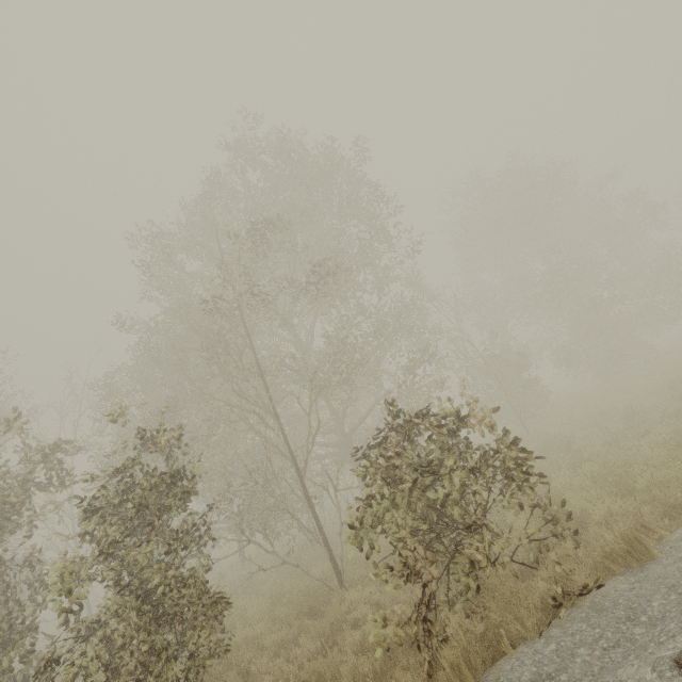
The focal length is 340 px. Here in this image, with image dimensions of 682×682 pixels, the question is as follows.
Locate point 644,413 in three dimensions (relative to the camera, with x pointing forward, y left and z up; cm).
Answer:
(1087, -966, -233)

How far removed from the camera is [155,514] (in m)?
4.96

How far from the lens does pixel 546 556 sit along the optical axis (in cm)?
537

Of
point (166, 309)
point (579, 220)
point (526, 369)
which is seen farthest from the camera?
point (579, 220)

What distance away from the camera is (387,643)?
4.46 metres

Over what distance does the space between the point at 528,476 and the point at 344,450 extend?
11.6m

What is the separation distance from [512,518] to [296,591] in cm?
568

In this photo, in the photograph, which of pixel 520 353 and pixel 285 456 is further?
pixel 520 353

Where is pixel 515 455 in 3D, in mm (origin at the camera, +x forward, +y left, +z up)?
(4969, -2539, -1669)

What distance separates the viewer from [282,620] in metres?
7.32

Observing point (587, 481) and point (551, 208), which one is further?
point (551, 208)

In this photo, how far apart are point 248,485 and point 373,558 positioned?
6046 millimetres

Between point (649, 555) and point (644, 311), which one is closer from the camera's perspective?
point (649, 555)

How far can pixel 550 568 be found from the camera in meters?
4.70

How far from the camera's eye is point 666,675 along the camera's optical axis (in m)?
2.50

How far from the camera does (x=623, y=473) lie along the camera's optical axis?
6715 millimetres

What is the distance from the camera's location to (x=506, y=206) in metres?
26.4

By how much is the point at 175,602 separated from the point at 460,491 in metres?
4.33

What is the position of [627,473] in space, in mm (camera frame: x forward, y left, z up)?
(7223, -6060, -2810)

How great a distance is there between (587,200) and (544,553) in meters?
29.7

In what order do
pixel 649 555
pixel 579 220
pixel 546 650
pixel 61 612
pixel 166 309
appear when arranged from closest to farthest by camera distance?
pixel 546 650 < pixel 649 555 < pixel 61 612 < pixel 166 309 < pixel 579 220

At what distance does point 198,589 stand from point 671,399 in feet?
49.0

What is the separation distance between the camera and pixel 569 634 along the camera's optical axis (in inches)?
136
